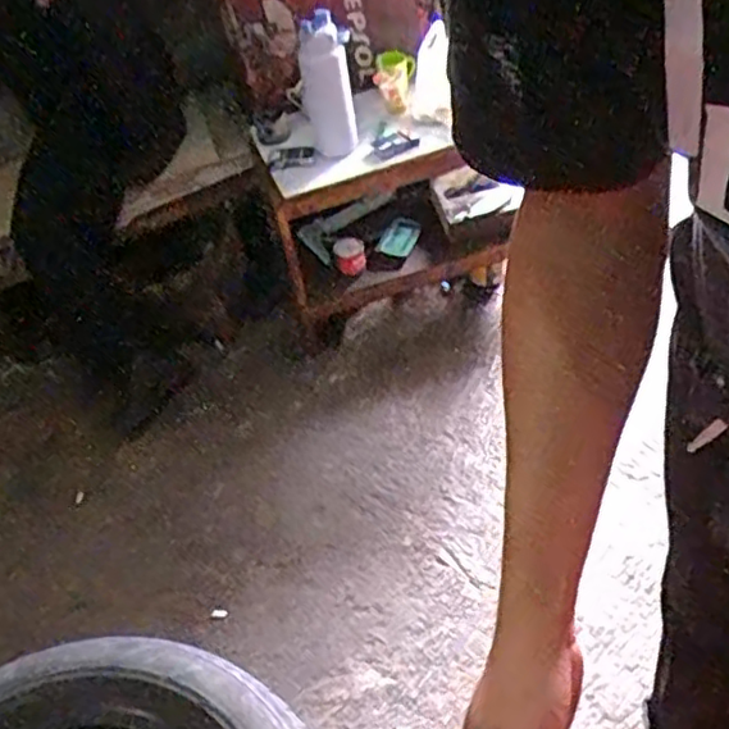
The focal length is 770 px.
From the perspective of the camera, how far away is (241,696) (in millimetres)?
762

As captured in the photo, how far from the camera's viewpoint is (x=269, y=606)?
1411 mm

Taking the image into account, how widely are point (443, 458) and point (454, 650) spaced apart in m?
0.401

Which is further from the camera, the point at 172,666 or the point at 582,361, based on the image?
the point at 172,666

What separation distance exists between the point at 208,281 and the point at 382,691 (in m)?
0.880

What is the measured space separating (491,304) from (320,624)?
0.838 meters

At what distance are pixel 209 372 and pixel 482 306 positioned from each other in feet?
2.118

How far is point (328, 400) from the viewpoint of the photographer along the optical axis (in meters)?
1.677

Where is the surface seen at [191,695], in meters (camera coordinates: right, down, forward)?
(-0.174, 0.332, 0.760)

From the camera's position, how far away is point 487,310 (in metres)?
1.791

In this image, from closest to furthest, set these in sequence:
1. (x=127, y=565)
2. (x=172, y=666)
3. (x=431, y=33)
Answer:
(x=172, y=666), (x=127, y=565), (x=431, y=33)

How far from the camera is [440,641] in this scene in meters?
1.318

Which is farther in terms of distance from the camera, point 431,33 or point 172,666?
point 431,33

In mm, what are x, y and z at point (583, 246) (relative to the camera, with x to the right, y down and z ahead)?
(134, -72, 475)

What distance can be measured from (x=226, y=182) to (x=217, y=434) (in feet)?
1.739

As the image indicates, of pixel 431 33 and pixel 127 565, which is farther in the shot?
pixel 431 33

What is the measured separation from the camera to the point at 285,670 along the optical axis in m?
1.313

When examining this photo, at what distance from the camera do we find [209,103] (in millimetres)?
1615

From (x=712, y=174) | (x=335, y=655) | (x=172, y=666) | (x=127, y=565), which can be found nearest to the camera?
(x=712, y=174)

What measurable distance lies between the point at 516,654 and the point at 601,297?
0.221 m

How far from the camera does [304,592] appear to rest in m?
1.412

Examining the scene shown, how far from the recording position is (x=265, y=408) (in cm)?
169.1

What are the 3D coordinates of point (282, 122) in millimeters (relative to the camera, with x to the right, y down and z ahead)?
(-166, -490, 1558)
